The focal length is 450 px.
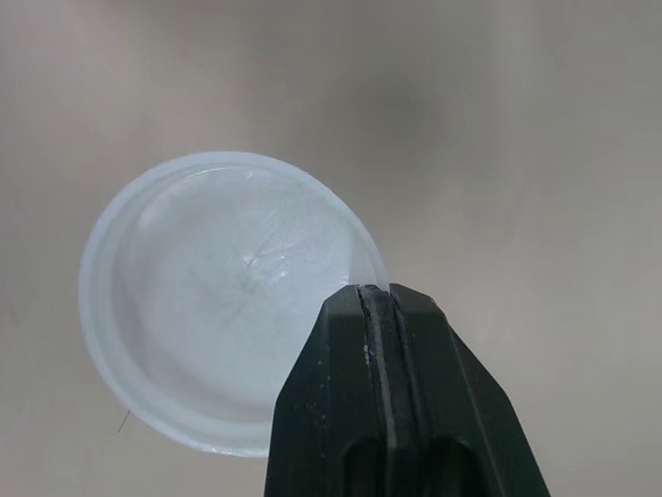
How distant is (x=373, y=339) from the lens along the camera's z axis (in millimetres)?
69

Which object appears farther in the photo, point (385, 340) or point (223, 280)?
point (223, 280)

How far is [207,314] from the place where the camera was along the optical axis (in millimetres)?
111

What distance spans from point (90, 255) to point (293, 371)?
6.2cm

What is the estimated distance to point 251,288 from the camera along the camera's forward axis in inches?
4.49

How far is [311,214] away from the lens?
11.0 cm

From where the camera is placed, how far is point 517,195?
12.3 centimetres

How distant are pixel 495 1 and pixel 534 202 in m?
0.056

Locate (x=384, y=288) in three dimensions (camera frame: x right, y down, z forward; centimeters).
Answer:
(1.1, 0.8, 8.9)

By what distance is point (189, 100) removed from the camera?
11.5cm

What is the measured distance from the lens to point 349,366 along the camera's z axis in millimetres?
64

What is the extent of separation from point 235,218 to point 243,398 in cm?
4.5

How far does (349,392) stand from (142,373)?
0.063 m

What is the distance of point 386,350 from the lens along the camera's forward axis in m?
0.067

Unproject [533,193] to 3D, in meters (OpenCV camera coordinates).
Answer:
(0.056, -0.015, 0.123)

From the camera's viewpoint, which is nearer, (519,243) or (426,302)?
(426,302)

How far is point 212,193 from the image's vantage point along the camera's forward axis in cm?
10.7

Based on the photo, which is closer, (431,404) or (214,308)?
(431,404)

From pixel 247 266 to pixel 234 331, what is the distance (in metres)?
0.017

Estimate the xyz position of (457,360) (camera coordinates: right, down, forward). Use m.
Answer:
(0.019, 0.016, 0.065)

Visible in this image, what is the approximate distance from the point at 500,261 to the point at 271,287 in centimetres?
6.3
